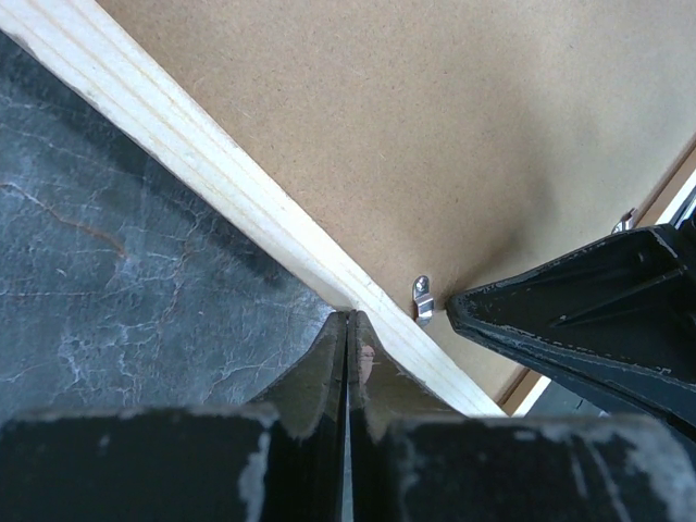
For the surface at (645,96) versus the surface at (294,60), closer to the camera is the surface at (294,60).
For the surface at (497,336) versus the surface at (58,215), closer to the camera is the surface at (58,215).
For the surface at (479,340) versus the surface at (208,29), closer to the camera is the surface at (208,29).
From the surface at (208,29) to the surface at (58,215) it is 55mm.
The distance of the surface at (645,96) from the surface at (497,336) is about 160mm.
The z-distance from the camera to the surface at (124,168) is 114mm.
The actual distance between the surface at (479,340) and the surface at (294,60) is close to 119mm.
